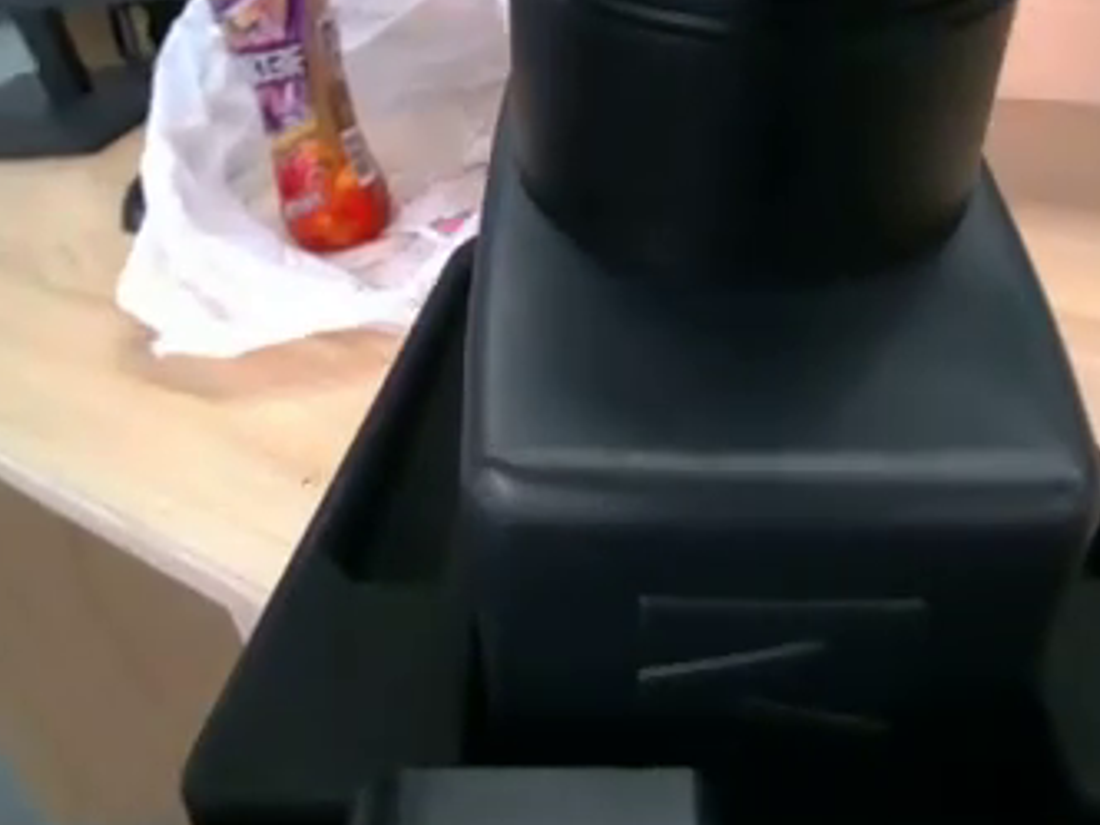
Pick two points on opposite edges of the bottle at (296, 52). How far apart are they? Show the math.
Real size ≈ 6.0 cm
Edge pixels: (238, 69), (340, 40)
Size in the image = sqrt((340 - 238)^2 + (69 - 40)^2) = 106 px
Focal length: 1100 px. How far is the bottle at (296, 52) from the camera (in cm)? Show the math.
Depth = focal length * real size / size in the image = 1100 * 6.0 / 106 = 62.3 cm
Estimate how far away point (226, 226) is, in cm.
66.9
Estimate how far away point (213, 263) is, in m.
0.630
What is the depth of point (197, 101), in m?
0.691
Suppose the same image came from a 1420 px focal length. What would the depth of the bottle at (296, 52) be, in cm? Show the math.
Depth = focal length * real size / size in the image = 1420 * 6.0 / 106 = 80.4 cm
